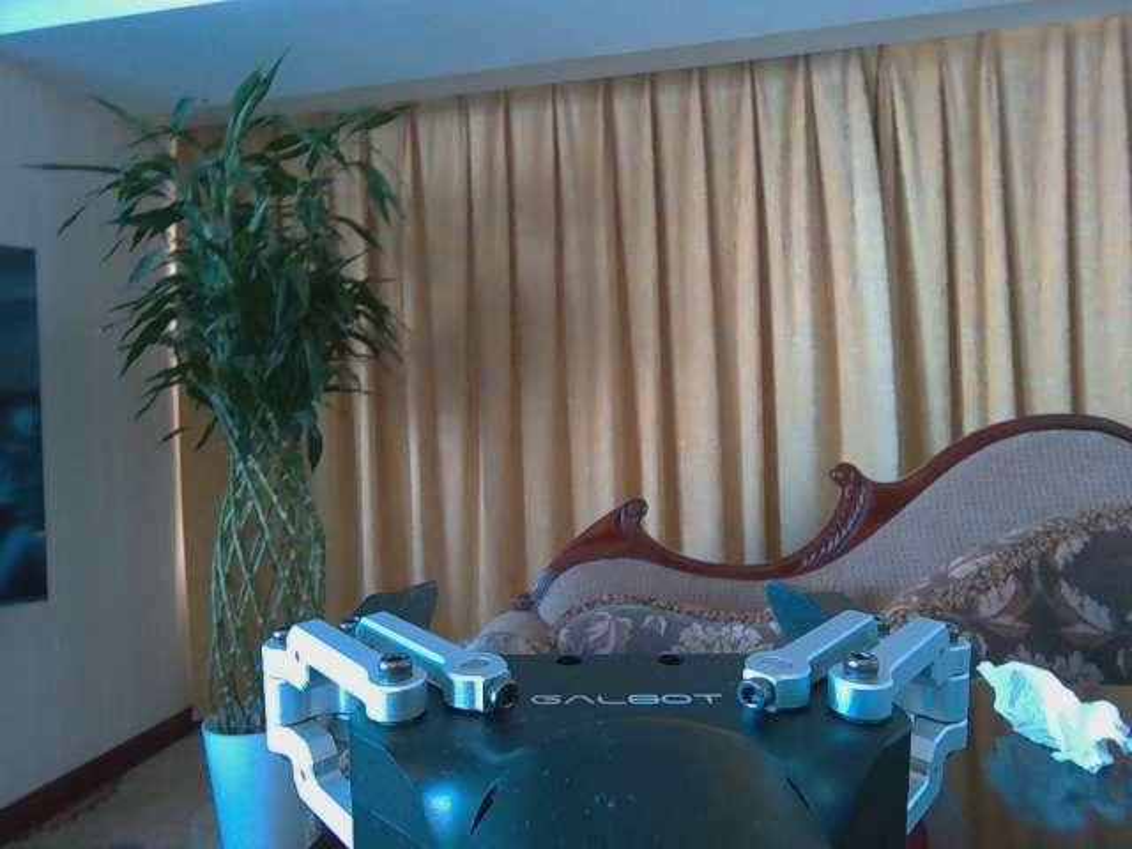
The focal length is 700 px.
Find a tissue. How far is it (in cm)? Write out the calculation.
Pixel: (1053, 708)
Opposite edges: (1036, 743), (1066, 686)
Apparent span = √((1066 - 1036)² + (743 - 686)²) = 64 px
Real span ≈ 5.2 cm
Depth = focal length × real span / apparent span = 700 × 5.2 / 64 = 56.9 cm
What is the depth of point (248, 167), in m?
2.016
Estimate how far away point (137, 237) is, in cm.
210.4
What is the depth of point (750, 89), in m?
2.388
